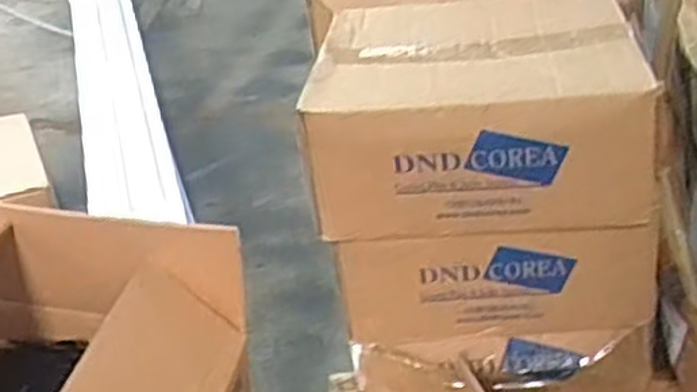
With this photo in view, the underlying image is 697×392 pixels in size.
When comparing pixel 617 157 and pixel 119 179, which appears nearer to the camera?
pixel 617 157

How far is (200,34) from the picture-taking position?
7.563ft

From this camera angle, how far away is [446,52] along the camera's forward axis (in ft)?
2.901

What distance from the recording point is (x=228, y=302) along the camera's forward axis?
2.924 feet

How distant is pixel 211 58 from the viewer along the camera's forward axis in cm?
217.4

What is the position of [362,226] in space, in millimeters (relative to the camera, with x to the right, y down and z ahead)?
(13, 28, 808)

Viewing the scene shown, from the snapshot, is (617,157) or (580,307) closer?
(617,157)

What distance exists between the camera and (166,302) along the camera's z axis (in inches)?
33.41

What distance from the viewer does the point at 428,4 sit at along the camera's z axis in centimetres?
97.6

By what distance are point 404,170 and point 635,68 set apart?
22.1 cm

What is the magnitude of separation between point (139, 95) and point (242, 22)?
2.546ft

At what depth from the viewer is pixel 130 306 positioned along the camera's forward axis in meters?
0.822

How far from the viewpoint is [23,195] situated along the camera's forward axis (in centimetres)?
144.1

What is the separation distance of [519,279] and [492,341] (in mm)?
88

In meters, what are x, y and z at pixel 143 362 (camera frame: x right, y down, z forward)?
(-0.183, 0.149, 0.803)

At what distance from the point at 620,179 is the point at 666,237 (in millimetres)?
261

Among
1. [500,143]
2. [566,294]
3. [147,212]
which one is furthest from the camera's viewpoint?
[147,212]

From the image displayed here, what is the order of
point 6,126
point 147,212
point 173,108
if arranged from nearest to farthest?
point 147,212, point 6,126, point 173,108

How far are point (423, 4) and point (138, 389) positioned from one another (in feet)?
1.647

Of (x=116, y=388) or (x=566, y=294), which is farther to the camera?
(x=566, y=294)

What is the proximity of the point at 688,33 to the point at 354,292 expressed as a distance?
441 millimetres

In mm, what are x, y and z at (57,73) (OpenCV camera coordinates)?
(-670, -282, 2088)

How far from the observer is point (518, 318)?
881 mm
